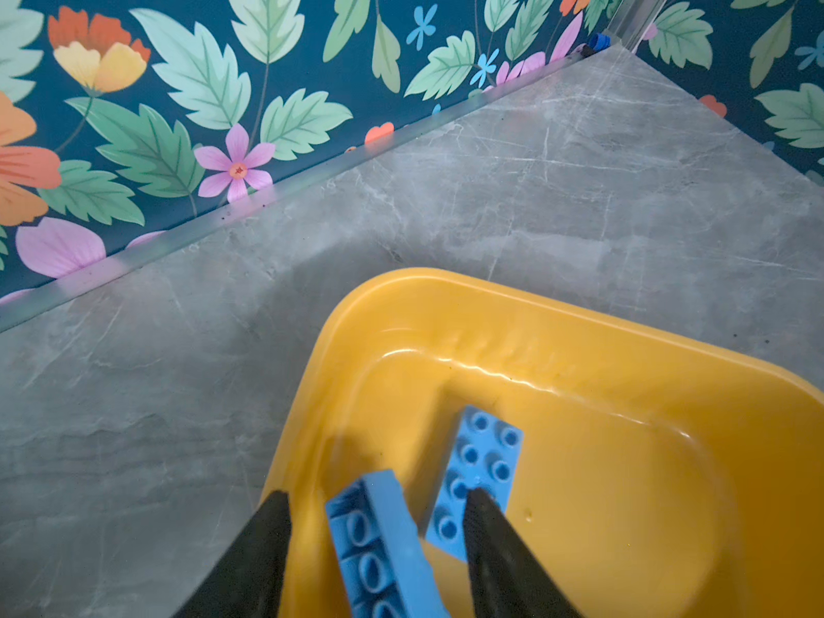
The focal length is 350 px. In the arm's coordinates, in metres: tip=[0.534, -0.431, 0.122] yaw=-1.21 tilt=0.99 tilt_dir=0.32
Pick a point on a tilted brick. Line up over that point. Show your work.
Tilted brick: at (377, 539)
Going straight down, the gripper lands at: (369, 517)
Offset right in the image ≈ 0.003 m
Offset up in the image ≈ -0.007 m
Image right, in the arm's axes = (cos(yaw), sin(yaw)) = (cos(-1.21), sin(-1.21)) = (0.353, -0.936)
Image up, in the arm's axes = (-sin(yaw), cos(yaw)) = (0.936, 0.353)
Move = offset right × image right + offset up × image up = 0.003 × (0.353, -0.936) + (-0.007) × (0.936, 0.353) = (-0.005, -0.005) m
Target = tip + move = (0.534, -0.431) + (-0.005, -0.005) = (0.529, -0.436) m
Distance to move = √((-0.005)² + (-0.005)²) = 0.007 m
Lined up before the move (within 0.02 m)? 0.007 < 0.02, so yes
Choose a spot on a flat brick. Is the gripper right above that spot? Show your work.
Flat brick: at (478, 465)
Going straight down, the gripper lands at: (369, 517)
Offset right in the image ≈ 0.051 m
Offset up in the image ≈ 0.020 m
Image right, in the arm's axes = (cos(yaw), sin(yaw)) = (cos(-1.21), sin(-1.21)) = (0.353, -0.936)
Image up, in the arm's axes = (-sin(yaw), cos(yaw)) = (0.936, 0.353)
Move = offset right × image right + offset up × image up = 0.051 × (0.353, -0.936) + 0.020 × (0.936, 0.353) = (0.037, -0.041) m
Target = tip + move = (0.534, -0.431) + (0.037, -0.041) = (0.571, -0.472) m
Distance to move = √(0.037² + (-0.041)²) = 0.055 m
Lined up (within 0.02 m)? 0.055 ≥ 0.02, so no
